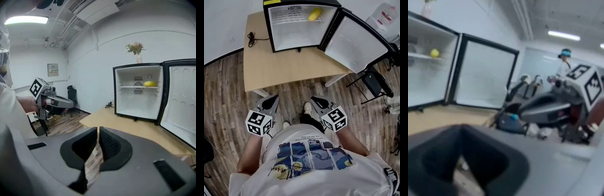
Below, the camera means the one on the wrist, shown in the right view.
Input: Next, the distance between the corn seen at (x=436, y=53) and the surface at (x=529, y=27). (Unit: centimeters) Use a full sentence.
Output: A straight line from the corn seen at (x=436, y=53) to the surface at (x=529, y=27) would be 381.7 centimeters long.
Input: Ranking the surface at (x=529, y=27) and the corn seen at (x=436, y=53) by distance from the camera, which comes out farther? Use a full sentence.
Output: Ranking the surface at (x=529, y=27) and the corn seen at (x=436, y=53) by depth, the farther comes out as the surface at (x=529, y=27).
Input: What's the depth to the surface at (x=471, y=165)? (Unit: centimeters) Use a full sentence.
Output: In camera coordinates, the surface at (x=471, y=165) has a depth of 9.9 centimeters.
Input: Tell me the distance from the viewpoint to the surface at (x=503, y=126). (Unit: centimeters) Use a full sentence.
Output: The surface at (x=503, y=126) has a depth from the camera of 138.1 centimeters.
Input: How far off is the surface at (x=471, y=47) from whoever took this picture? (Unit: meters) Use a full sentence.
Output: In camera coordinates, the surface at (x=471, y=47) has a depth of 0.545 meters.
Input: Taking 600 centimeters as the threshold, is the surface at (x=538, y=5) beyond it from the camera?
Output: no
